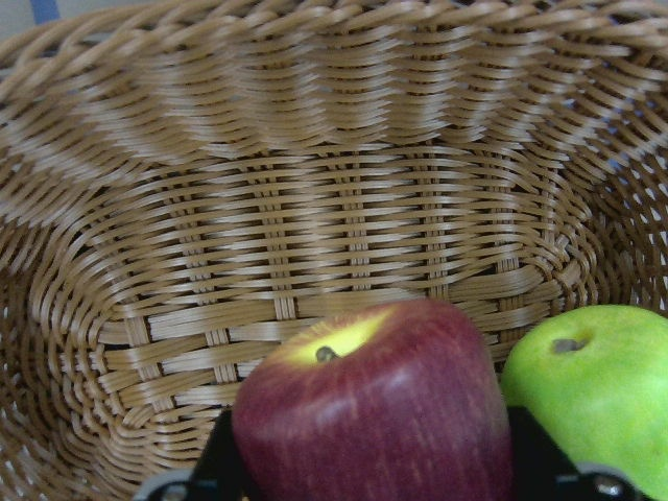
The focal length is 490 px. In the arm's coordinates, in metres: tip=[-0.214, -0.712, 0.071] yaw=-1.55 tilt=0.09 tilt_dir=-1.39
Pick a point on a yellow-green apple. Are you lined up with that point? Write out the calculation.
Yellow-green apple: pixel (595, 387)
Going straight down, the gripper lands at: (371, 425)
Offset right in the image ≈ 0.075 m
Offset up in the image ≈ 0.009 m
Image right, in the arm's axes = (cos(yaw), sin(yaw)) = (cos(-1.55), sin(-1.55)) = (0.021, -1.000)
Image up, in the arm's axes = (-sin(yaw), cos(yaw)) = (1.000, 0.021)
Move = offset right · image right + offset up · image up = 0.075 · (0.021, -1.000) + 0.009 · (1.000, 0.021) = (0.011, -0.075) m
Goal = tip + move = (-0.214, -0.712) + (0.011, -0.075) = (-0.203, -0.787) m
Length of the move = √(0.011² + (-0.075)²) = 0.076 m
Lined up (within 0.02 m)? 0.076 ≥ 0.02, so no
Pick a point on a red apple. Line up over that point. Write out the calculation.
Red apple: pixel (366, 428)
Going straight down, the gripper lands at: (371, 425)
Offset right in the image ≈ -0.008 m
Offset up in the image ≈ 0.019 m
Image right, in the arm's axes = (cos(yaw), sin(yaw)) = (cos(-1.55), sin(-1.55)) = (0.021, -1.000)
Image up, in the arm's axes = (-sin(yaw), cos(yaw)) = (1.000, 0.021)
Move = offset right · image right + offset up · image up = -0.008 · (0.021, -1.000) + 0.019 · (1.000, 0.021) = (0.019, 0.008) m
Goal = tip + move = (-0.214, -0.712) + (0.019, 0.008) = (-0.195, -0.704) m
Length of the move = √(0.019² + 0.008²) = 0.021 m
Lined up to begin with (within 0.02 m)? 0.021 ≥ 0.02, so no
